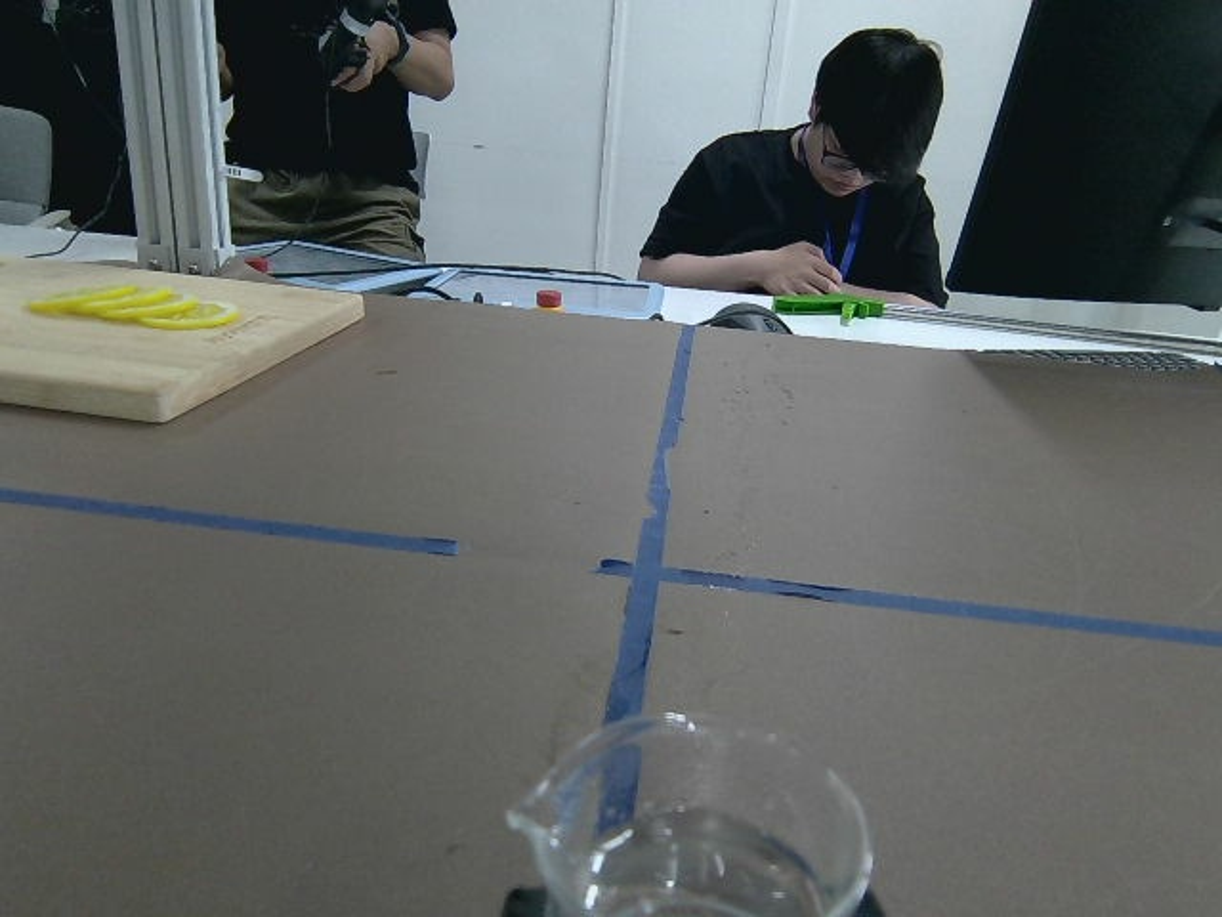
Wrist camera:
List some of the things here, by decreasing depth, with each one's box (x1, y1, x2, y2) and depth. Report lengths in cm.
green plastic object: [773, 294, 884, 325], 123.9 cm
black computer mouse: [701, 302, 792, 334], 109.2 cm
black monitor: [947, 0, 1222, 309], 69.6 cm
yellow lemon slice: [136, 302, 241, 331], 53.2 cm
yellow lemon slice: [71, 287, 178, 315], 52.7 cm
yellow lemon slice: [97, 296, 199, 321], 52.4 cm
yellow lemon slice: [27, 285, 139, 313], 51.8 cm
wooden cutting board: [0, 258, 363, 422], 43.9 cm

